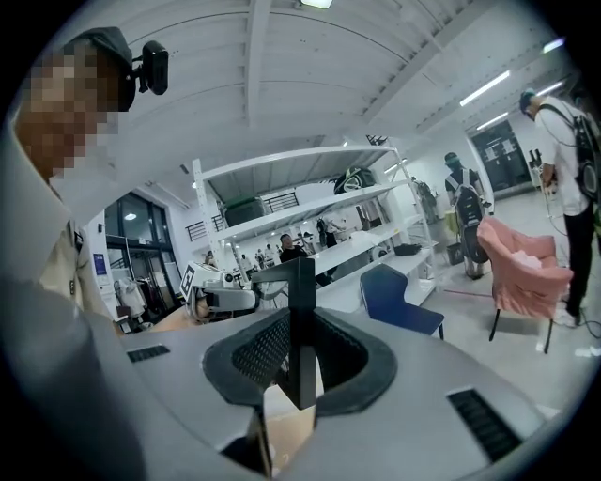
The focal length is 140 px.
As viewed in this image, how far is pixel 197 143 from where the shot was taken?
1273mm

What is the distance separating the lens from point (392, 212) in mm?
1741

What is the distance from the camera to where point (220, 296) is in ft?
0.617

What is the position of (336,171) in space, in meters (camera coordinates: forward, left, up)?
(1.595, -0.412, 0.809)

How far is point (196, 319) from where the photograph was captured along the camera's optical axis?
199 millimetres

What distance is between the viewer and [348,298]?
44.68 inches

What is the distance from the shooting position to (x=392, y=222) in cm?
165.6

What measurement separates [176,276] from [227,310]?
6672 mm

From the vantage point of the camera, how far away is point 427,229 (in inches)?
52.06

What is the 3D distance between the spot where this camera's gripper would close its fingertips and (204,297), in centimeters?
19.6

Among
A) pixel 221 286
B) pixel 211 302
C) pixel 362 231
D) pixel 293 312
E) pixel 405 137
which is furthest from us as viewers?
pixel 405 137

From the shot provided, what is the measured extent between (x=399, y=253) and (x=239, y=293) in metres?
1.852

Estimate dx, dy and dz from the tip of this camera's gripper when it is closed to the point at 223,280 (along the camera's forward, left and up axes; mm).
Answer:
(152, 151, -32)

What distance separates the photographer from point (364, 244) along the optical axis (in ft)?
3.458

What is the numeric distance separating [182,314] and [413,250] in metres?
1.900

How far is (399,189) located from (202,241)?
888.7cm

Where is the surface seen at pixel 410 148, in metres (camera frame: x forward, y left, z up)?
(3.650, -3.690, 3.052)

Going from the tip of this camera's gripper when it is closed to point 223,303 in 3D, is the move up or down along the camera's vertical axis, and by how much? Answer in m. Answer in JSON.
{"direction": "down", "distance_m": 0.046}

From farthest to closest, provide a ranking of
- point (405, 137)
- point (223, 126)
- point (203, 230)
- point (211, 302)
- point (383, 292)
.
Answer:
point (203, 230)
point (405, 137)
point (223, 126)
point (383, 292)
point (211, 302)

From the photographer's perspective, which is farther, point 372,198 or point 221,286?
point 372,198

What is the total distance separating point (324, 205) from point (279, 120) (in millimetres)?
1515

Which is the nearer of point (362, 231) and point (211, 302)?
point (211, 302)

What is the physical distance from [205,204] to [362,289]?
1215 mm

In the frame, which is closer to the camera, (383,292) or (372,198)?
(383,292)

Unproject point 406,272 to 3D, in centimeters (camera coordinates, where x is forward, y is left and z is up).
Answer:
(114.7, -97.9, -32.7)

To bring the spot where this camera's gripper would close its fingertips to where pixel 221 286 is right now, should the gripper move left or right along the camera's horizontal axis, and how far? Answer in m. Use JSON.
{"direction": "left", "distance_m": 0.150}

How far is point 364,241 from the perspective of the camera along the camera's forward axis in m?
1.083
